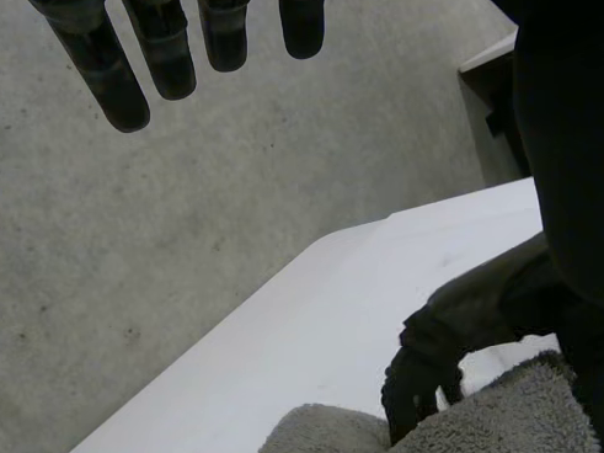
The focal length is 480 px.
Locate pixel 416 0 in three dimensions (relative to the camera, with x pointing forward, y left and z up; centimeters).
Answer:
(153.1, -36.6, 72.2)

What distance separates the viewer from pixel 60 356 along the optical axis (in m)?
0.623

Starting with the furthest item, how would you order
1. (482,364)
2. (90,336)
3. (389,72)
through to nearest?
(389,72)
(90,336)
(482,364)

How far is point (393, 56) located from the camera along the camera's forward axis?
4.452ft

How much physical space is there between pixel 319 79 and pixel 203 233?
0.497 metres

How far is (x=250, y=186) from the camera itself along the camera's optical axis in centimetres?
90.1

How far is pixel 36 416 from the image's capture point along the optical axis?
0.590 metres

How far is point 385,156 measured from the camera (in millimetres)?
1238

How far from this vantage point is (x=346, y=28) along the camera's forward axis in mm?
1217

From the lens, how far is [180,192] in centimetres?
79.3

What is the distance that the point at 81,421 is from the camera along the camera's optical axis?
0.624 metres

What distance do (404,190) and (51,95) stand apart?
857mm

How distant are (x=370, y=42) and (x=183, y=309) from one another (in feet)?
2.930

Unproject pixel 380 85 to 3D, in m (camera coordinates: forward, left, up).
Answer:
(1.281, -0.210, 0.375)

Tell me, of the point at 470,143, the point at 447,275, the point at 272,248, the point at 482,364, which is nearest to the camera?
the point at 482,364

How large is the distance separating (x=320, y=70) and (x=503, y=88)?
104.4 centimetres

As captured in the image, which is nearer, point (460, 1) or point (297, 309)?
point (297, 309)

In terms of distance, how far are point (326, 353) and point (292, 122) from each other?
621 mm

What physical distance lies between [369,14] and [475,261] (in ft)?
3.262

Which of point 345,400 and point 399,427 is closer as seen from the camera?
point 399,427

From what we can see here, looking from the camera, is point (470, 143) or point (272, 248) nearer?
point (272, 248)

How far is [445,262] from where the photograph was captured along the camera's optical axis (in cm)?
56.6

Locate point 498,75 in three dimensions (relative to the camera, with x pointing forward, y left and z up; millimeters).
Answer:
(1827, -756, 579)
